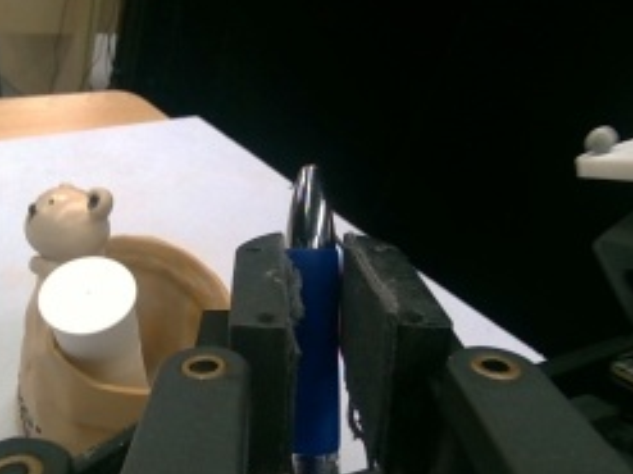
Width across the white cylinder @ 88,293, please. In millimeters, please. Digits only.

22

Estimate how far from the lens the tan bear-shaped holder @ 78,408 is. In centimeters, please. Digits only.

16.2

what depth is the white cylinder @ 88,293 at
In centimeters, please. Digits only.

15.5

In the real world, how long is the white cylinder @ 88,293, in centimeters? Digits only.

3.5

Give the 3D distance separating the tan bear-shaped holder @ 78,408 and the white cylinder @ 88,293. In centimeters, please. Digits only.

3.5

